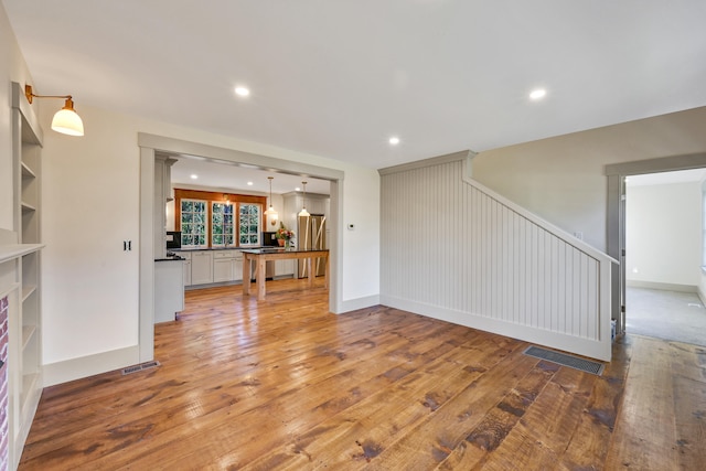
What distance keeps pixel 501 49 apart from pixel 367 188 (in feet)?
11.3

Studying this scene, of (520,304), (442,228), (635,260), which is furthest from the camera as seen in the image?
(635,260)

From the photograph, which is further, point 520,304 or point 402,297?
point 402,297

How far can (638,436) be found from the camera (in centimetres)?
191

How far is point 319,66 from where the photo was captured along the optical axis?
2.08 metres

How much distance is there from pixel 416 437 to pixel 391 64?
8.10 feet

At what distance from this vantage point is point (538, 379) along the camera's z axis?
2.66 metres

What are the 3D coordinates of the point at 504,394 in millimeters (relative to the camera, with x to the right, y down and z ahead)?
(1228, 1286, 2406)

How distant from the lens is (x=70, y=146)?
2.63 meters

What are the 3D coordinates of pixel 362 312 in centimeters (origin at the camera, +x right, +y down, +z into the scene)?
(15, 126, 486)

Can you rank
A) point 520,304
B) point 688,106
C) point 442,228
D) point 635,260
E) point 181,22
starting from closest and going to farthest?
point 181,22, point 688,106, point 520,304, point 442,228, point 635,260

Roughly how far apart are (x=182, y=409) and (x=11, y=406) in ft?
3.00

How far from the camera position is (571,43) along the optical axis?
70.5 inches

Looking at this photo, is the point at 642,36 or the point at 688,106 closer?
the point at 642,36

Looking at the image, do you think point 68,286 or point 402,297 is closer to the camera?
point 68,286

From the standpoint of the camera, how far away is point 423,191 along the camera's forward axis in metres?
4.74

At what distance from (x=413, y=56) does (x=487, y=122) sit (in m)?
1.50

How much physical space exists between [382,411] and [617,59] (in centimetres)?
287

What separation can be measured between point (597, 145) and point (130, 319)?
229 inches

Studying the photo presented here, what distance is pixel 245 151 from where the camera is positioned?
368cm

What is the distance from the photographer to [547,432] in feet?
6.34

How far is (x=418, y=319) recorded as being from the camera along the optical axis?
452 centimetres

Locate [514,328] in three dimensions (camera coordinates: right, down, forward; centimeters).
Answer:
(204, 117, 375)
